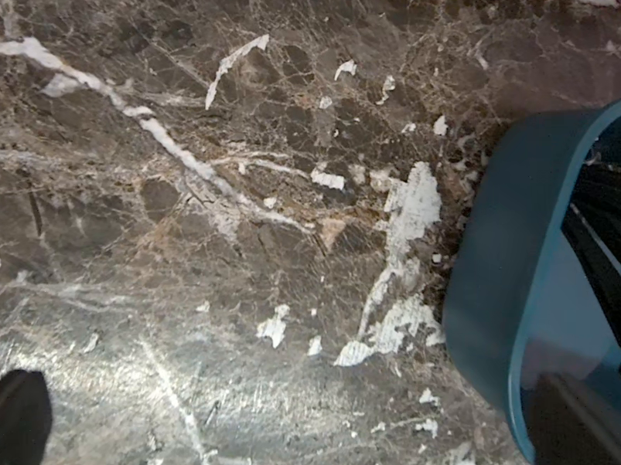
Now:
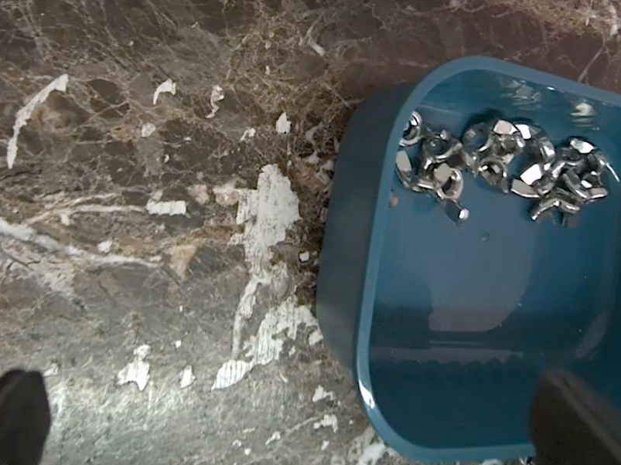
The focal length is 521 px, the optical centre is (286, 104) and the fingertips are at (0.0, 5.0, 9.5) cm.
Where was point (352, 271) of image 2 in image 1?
[489, 282]
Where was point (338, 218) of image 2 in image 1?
[476, 228]
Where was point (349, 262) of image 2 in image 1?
[485, 273]
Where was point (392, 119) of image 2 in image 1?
[576, 138]
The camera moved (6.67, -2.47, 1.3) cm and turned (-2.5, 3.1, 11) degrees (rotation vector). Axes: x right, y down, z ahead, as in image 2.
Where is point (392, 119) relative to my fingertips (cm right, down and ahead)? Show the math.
In image 1: (576, 138)
Lens distortion: small
Without the rotation = (576, 138) rotated by (2.5, -3.1, -11) degrees = (539, 63)
Disparity in x = 539 - 392 = 147 px
Pixels from centre = 539 - 286 = 253 px
Depth = (focal length · move right - pixels from centre · move ahead) / disparity = (521 · 6.67 - 253 · 1.3) / 147 = (3475.07 - 328.9) / 147 = 3146.17 / 147 = 21.4 cm
Right of the camera = (x - centre x) · depth / focal length = (392 - 286) · 21.4 / 521 = 4.4 cm
Down from the camera = (y - centre y) · depth / focal length = (119 - 104) · 21.4 / 521 = 0.6 cm
Offset = (right, down, depth) - fingertips = (4.4, 0.6, 21.4) - (0.0, 5.0, 9.5) = (4.4, -4.4, 11.9) cm
Would the fingertips close on that exact spot? no
